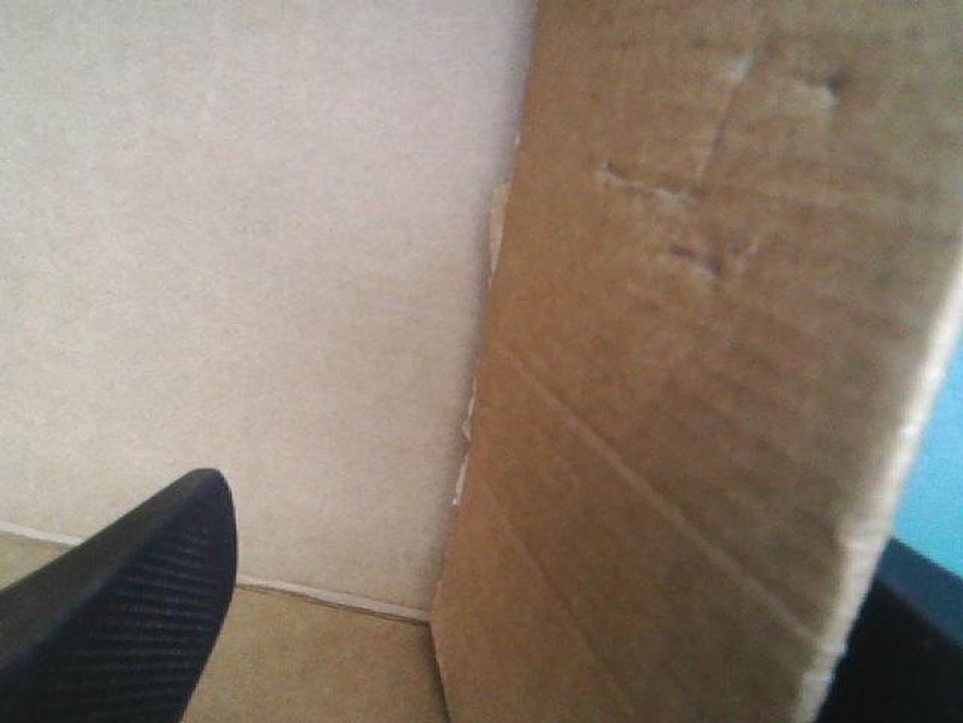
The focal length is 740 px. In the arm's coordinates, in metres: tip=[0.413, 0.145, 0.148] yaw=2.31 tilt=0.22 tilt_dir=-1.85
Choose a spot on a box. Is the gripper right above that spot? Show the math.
Box: at (692, 377)
Spot straight below the gripper: (500, 470)
Error right in the picture ≈ 0.028 m
Error up in the picture ≈ 0.030 m
Picture right, in the arm's axes = (cos(yaw), sin(yaw)) = (cos(2.31), sin(2.31)) = (-0.674, 0.739)
Picture up, in the arm's axes = (-sin(yaw), cos(yaw)) = (-0.739, -0.674)
Move = error right · picture right + error up · picture up = 0.028 · (-0.674, 0.739) + 0.030 · (-0.739, -0.674) = (-0.041, 0.000) m
New position = tip + move = (0.413, 0.145) + (-0.041, 0.000) = (0.372, 0.145) m
Distance to move = √((-0.041)² + 0.000²) = 0.041 m
Lined up (within 0.02 m)? 0.041 ≥ 0.02, so no
